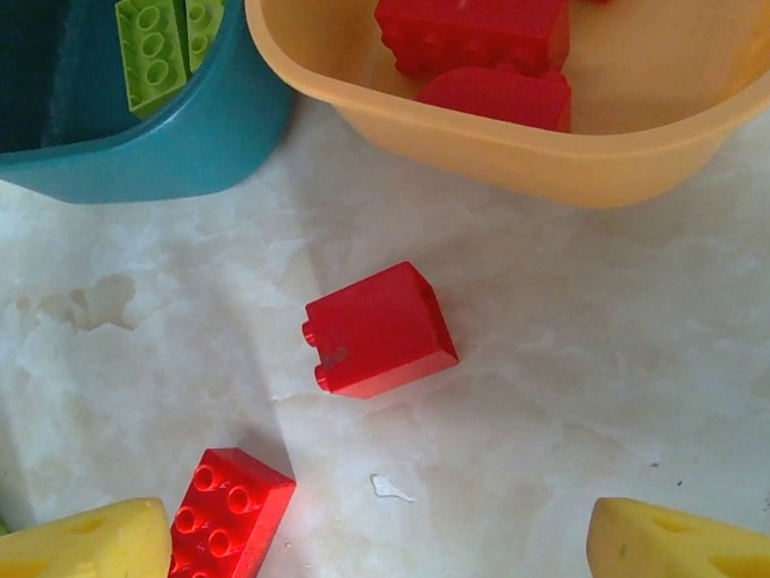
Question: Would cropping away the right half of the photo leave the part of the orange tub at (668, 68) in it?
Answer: no

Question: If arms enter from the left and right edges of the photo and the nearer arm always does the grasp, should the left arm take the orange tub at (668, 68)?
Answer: no

